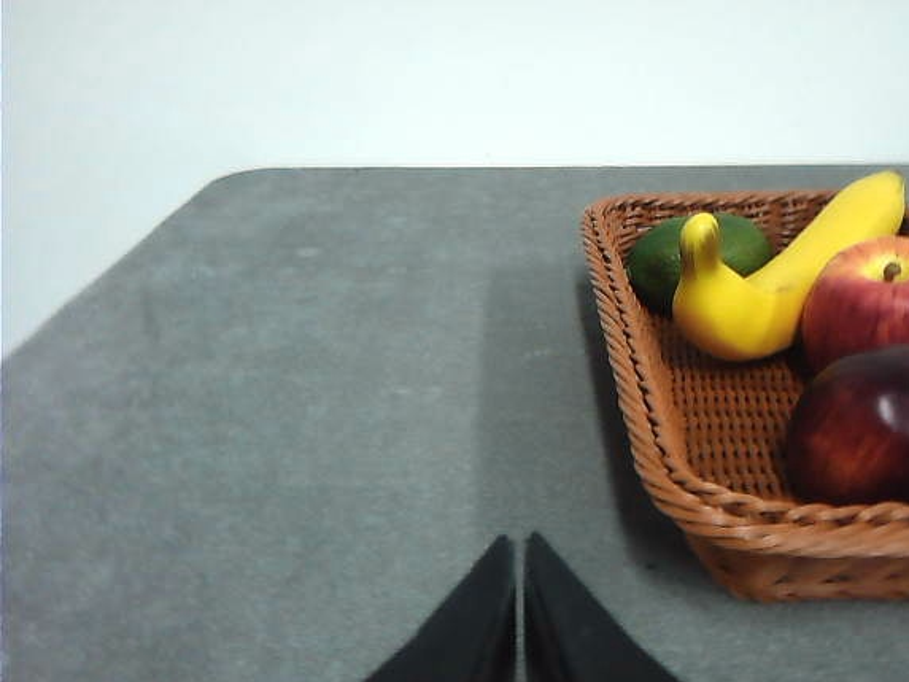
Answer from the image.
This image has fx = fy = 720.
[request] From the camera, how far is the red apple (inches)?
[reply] Somewhere near 12.1 in.
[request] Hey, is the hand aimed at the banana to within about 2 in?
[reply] No
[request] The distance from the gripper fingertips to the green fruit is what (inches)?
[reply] That's about 11.8 in.
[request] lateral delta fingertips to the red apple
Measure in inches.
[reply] Roughly 6.1 in to the right for the red apple.
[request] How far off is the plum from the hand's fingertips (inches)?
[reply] It's 7.0 in.
